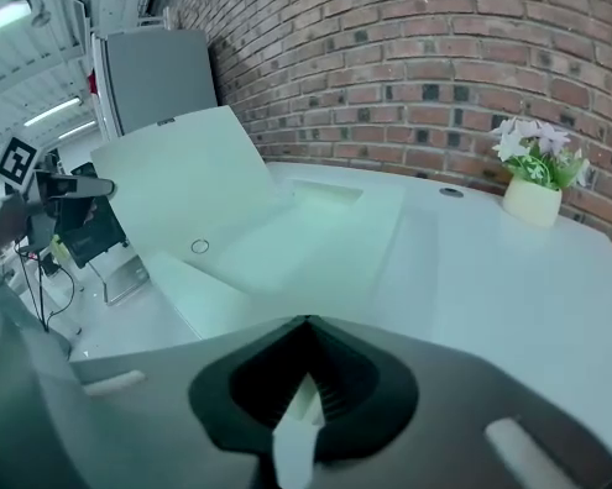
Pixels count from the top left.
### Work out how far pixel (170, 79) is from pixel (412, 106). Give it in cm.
Best guess: 99.2 cm.

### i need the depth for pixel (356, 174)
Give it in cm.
The depth is 51.5 cm.

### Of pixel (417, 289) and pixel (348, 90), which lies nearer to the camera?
Pixel (417, 289) is closest.

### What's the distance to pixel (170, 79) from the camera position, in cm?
The depth is 53.7 cm.

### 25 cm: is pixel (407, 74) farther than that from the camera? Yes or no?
yes

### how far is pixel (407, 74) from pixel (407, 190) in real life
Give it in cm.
Straight line: 31.0 cm.

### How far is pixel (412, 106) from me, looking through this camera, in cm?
That's 37.1 cm.

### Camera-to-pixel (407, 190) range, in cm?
I'd estimate 39.2 cm.

